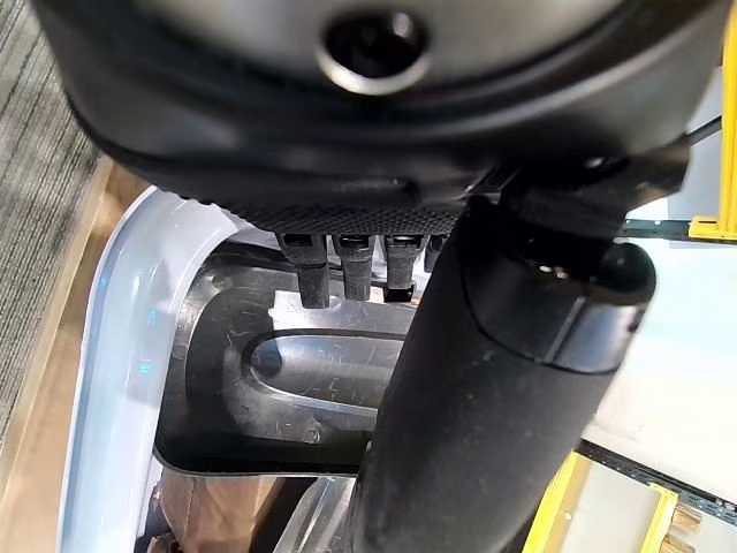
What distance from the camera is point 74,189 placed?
45.8 cm

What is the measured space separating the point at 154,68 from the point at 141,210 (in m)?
0.149

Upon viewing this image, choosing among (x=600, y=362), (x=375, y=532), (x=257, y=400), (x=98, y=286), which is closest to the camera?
(x=600, y=362)

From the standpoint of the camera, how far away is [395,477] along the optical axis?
8.6 centimetres

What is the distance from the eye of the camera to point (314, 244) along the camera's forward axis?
0.425ft

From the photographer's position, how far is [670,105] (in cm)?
4.6

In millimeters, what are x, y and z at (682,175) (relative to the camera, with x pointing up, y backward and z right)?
(18, -56, 47)

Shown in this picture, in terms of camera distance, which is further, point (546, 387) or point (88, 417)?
point (88, 417)

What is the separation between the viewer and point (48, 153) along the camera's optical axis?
0.435 meters

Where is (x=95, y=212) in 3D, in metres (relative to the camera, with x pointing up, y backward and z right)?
(0.105, -0.477, -0.395)

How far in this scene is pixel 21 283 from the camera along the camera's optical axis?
0.441 metres

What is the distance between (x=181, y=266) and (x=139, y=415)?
3.07 inches

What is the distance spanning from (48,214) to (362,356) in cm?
47.4

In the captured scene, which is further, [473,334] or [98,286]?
[98,286]

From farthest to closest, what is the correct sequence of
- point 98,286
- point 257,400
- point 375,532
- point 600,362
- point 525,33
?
1. point 257,400
2. point 98,286
3. point 375,532
4. point 600,362
5. point 525,33

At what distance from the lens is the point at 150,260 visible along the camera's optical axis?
17.2 centimetres

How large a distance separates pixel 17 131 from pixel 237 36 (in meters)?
0.587

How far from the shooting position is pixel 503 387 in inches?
2.62

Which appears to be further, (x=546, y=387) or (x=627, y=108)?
(x=546, y=387)

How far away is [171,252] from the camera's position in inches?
6.95

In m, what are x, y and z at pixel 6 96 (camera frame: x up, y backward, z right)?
(0.227, -0.399, -0.445)

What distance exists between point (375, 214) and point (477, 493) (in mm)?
67

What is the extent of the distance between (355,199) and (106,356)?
0.170 meters
